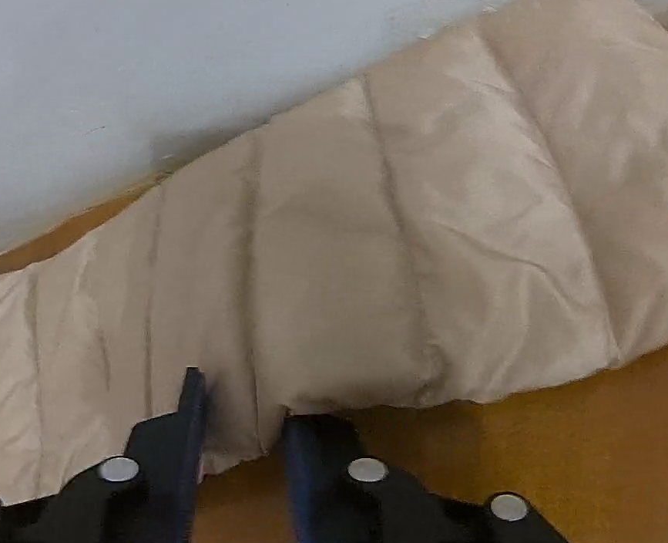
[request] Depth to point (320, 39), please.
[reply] The depth of point (320, 39) is 17.7 cm.
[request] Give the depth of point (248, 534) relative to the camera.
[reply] The camera sees point (248, 534) at a depth of 15.1 cm.
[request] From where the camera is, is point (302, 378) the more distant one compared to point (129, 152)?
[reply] no
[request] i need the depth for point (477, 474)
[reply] Point (477, 474) has a depth from the camera of 13.2 cm.
